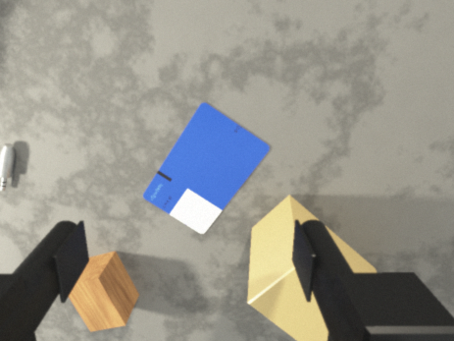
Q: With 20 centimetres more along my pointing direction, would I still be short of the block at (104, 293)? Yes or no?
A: no
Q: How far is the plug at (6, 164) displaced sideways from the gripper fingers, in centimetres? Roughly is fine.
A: My estimate is 14 centimetres to the left.
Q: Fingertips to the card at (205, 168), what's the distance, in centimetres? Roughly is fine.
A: Looks like 11 centimetres.
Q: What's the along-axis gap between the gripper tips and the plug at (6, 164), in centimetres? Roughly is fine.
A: It's 12 centimetres.
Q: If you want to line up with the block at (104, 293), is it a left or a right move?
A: I'm going with left.
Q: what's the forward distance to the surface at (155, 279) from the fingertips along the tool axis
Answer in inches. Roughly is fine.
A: 5 inches along the approach axis.
